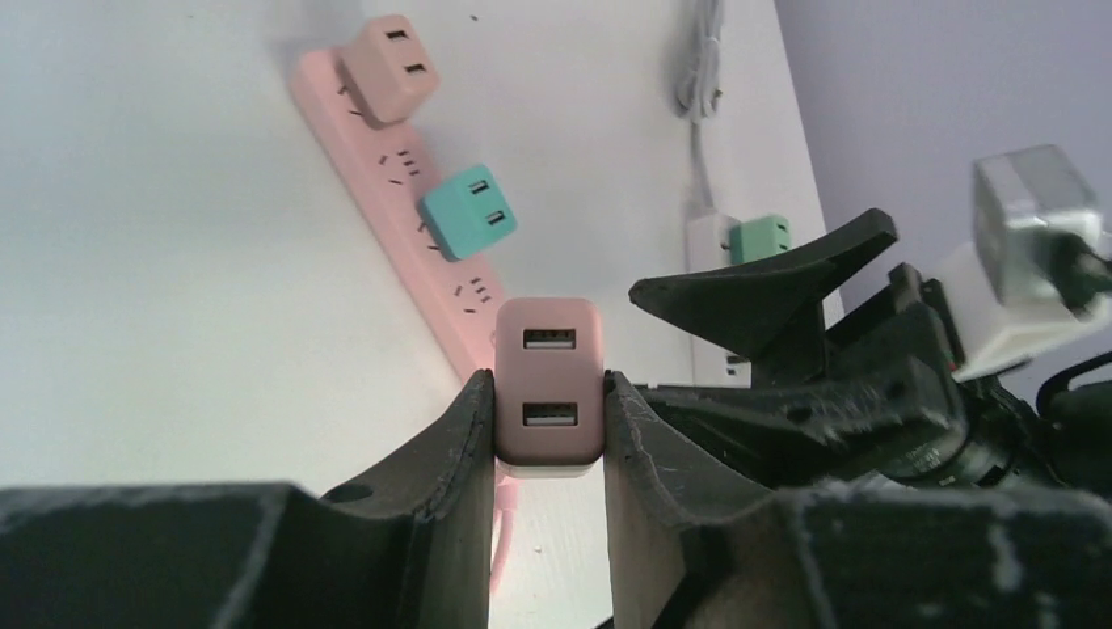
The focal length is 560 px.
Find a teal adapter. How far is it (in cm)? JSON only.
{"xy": [464, 210], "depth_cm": 29.2}
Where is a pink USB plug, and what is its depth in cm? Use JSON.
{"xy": [546, 328], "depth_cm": 13.2}
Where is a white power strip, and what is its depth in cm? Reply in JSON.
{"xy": [720, 370], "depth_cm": 48.6}
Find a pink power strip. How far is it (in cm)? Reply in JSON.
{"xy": [380, 156], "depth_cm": 31.3}
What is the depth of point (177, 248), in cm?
26.9
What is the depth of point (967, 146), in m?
0.626
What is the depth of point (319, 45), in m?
0.328
